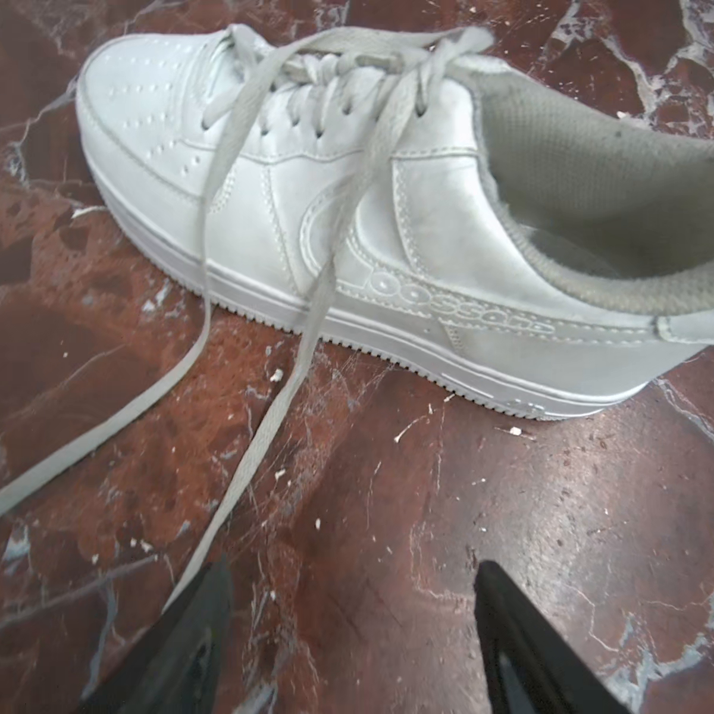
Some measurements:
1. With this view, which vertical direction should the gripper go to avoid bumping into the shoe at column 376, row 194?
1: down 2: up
1: down
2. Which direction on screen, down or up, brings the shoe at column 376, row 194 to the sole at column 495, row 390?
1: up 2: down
2: down
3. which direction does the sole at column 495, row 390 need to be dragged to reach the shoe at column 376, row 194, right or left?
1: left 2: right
1: left
